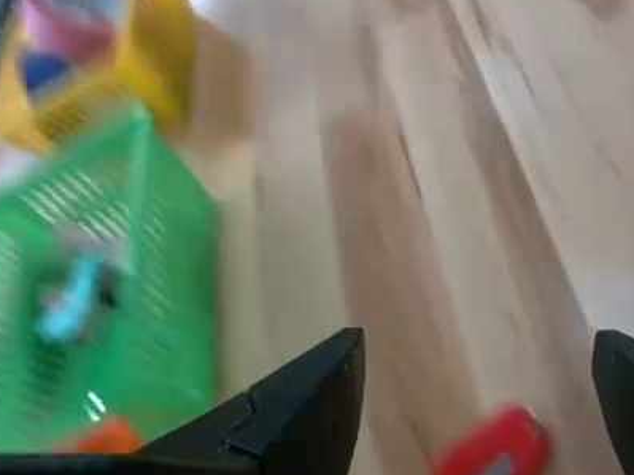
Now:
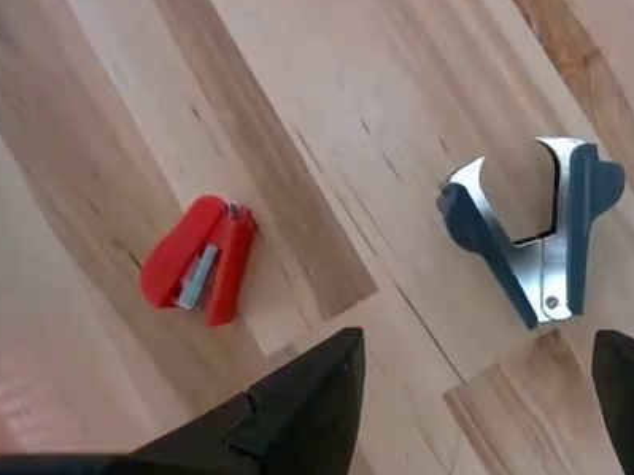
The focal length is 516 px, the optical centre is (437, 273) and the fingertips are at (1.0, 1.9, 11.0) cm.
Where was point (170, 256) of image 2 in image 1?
[462, 457]
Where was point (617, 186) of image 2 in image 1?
out of view
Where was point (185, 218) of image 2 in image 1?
[484, 419]
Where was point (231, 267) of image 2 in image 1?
out of view
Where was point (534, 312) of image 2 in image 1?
out of view
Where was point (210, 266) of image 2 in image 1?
out of view
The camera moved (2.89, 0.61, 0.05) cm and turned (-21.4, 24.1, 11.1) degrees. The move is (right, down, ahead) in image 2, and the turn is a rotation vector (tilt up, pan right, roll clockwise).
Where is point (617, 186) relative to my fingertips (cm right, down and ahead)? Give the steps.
In image 1: out of view, so can't triangulate
Depth by eye ≈ 14.0 cm
Right of the camera = (x - centre x) × depth / focal length = (617 - 437) × 14.0 / 516 = 4.9 cm
Down from the camera = (y - centre y) × depth / focal length = (186 - 273) × 14.0 / 516 = -2.4 cm
From the fingertips = (right, down, depth) - fingertips = (4.9, -2.4, 14.0) - (1.0, 1.9, 11.0) = (3.9, -4.3, 3.0) cm
Between the fingers? no
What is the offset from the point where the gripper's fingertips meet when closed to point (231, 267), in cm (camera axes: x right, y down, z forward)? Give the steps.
In image 1: out of view, so can't triangulate
Depth by eye ≈ 16.3 cm
Right of the camera = (x - centre x) × depth / focal length = (231 - 437) × 16.3 / 516 = -6.5 cm
Down from the camera = (y - centre y) × depth / focal length = (267 - 273) × 16.3 / 516 = -0.2 cm
From the fingertips = (right, down, depth) - fingertips = (-6.5, -0.2, 16.3) - (1.0, 1.9, 11.0) = (-7.5, -2.1, 5.3) cm
Between the fingers? no
